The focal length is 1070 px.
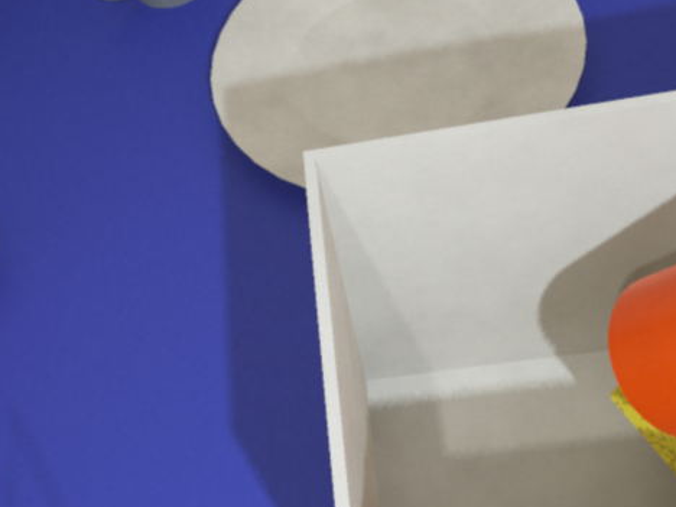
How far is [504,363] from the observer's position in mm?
652

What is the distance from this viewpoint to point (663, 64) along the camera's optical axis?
2.517ft

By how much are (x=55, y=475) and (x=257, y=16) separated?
385 millimetres

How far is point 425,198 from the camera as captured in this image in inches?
20.04

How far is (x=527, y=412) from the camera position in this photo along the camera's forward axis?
63.2 centimetres

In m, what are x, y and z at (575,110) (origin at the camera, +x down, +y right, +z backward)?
(-0.061, 0.101, -0.473)

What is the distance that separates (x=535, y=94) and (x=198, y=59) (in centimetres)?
25.9

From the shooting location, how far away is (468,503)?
60.6 centimetres

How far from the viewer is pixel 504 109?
75.2 centimetres

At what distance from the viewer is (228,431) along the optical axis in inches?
25.63

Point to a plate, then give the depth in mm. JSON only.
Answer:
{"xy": [393, 42], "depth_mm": 808}

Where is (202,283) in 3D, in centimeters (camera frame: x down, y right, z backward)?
(2.0, -9.1, -71.4)

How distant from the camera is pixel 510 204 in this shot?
0.519 metres
